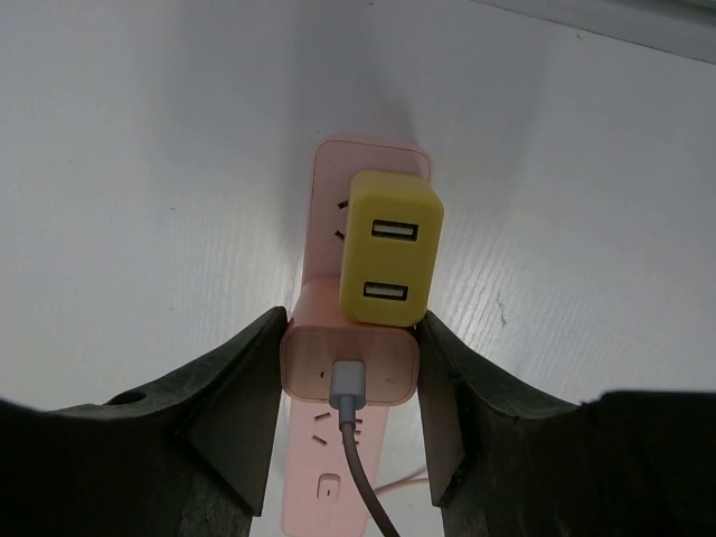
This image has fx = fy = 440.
Input: depth from camera for point <37, 60>
Roughly is fine.
Output: About 0.17 m
Input: nearer the camera? point <687, 348> or point <311, 121>
Output: Point <311, 121>
Input: Could you check if point <397, 432> is closer to the camera than 0.1 m?
Output: No
Input: Quick one: depth of point <30, 35>? Roughly is fine.
Output: About 0.16 m
Input: Give an estimate of the distance between point <455, 224> and point <397, 432>. Roughly is fine.
Output: About 0.12 m
Input: Report the depth value at point <455, 224>. Roughly is fine.
Output: About 0.19 m
Input: What depth would a depth sensor at the camera report for point <674, 218>? Roughly is fine.
Output: About 0.19 m
